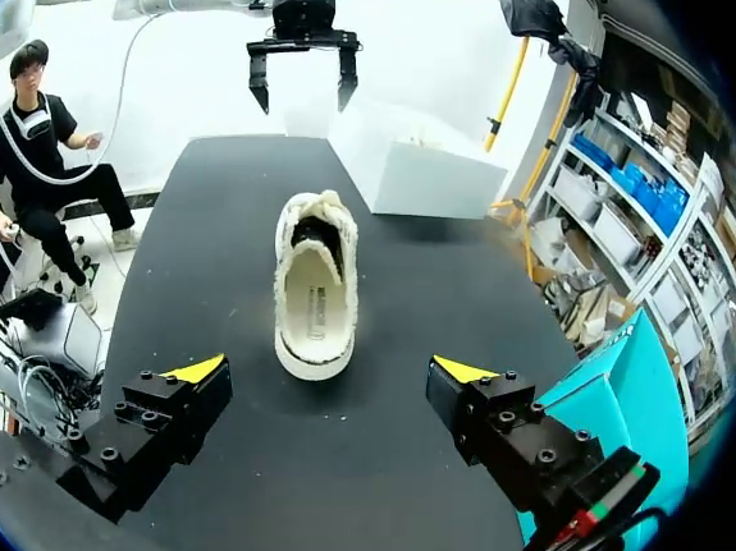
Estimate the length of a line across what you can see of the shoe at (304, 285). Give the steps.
Real size ≈ 7.5 cm
Edge pixels: (275, 285), (356, 285)
Apparent size = 356 - 275 = 81 px
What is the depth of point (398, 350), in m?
0.286
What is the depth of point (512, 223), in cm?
185.3
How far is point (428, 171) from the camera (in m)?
0.427
